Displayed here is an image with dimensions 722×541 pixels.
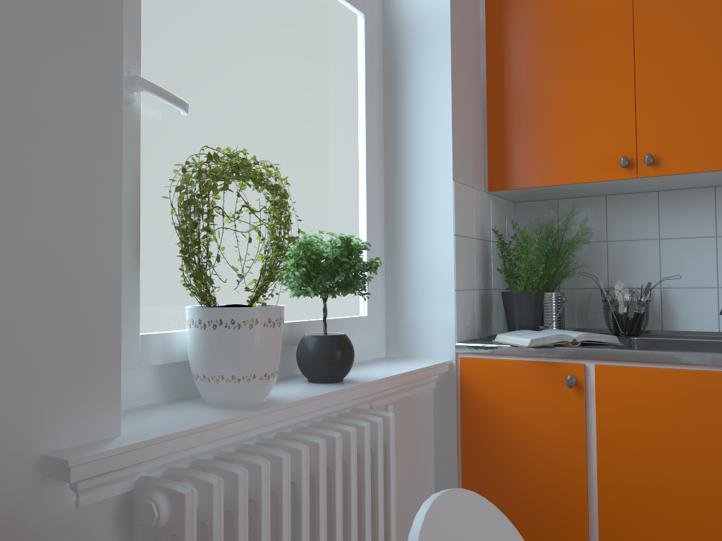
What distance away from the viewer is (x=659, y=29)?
208 centimetres

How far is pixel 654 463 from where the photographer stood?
1.77m

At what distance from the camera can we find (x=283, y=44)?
1.76m

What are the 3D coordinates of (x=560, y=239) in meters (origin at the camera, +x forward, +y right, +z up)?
(2.35, 0.82, 0.09)

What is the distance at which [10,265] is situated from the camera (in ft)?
2.98

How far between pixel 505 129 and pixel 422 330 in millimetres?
828

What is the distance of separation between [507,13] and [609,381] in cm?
140

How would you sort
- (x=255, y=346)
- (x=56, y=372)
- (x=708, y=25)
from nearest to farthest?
1. (x=56, y=372)
2. (x=255, y=346)
3. (x=708, y=25)

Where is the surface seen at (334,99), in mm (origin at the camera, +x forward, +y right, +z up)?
(1976, -25, 519)

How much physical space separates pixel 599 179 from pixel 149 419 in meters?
1.70

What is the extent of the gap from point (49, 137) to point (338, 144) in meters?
1.12

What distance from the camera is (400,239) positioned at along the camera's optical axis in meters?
2.22

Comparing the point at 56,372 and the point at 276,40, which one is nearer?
the point at 56,372

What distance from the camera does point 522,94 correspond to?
2.32 m

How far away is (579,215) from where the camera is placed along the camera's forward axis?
8.34ft

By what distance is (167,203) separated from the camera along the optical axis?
1.38m

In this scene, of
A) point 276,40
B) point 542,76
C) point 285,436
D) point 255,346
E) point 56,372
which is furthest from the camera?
point 542,76

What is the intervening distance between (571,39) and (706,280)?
1.01 m

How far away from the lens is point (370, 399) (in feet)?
5.70

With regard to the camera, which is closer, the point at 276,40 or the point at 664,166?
the point at 276,40

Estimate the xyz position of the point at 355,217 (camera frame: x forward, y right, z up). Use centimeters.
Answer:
(206, 4, 15)

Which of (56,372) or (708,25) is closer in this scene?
(56,372)

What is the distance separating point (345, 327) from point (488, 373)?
0.50m
